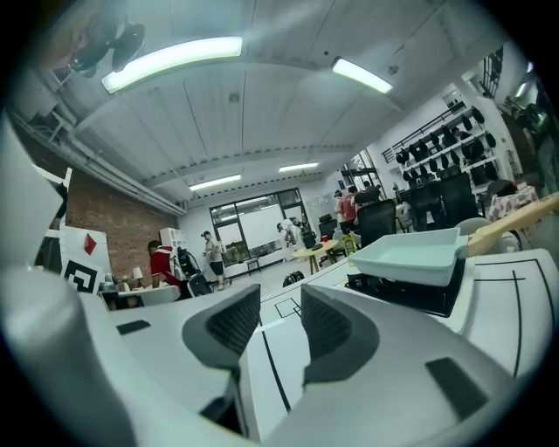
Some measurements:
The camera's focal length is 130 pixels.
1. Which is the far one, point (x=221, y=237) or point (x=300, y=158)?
point (x=221, y=237)
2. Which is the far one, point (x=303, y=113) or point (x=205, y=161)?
point (x=205, y=161)
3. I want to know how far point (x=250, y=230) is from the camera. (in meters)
roughly 4.17 m
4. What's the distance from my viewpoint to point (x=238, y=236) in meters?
roughly 4.07 m
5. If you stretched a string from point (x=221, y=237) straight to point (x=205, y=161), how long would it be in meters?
roughly 2.37 m
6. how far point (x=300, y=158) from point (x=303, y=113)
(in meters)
roughly 1.53 m
